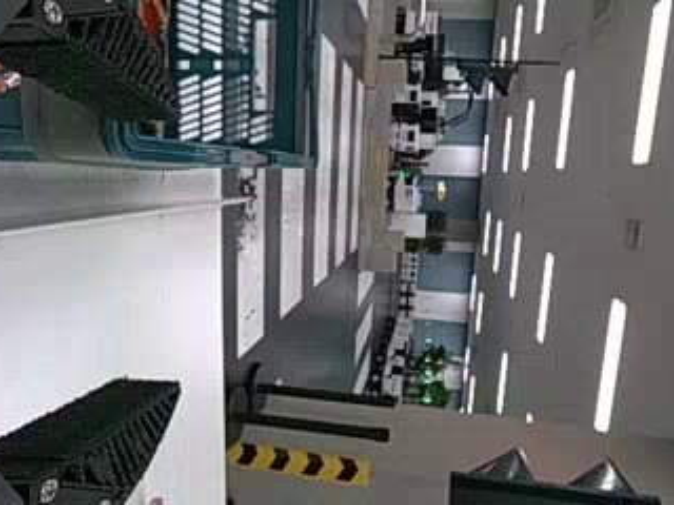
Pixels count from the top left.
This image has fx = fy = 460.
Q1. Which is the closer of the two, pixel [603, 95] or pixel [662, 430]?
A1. pixel [662, 430]

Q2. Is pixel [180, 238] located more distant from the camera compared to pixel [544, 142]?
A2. no

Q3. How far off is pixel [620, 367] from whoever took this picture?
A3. 12.3 ft

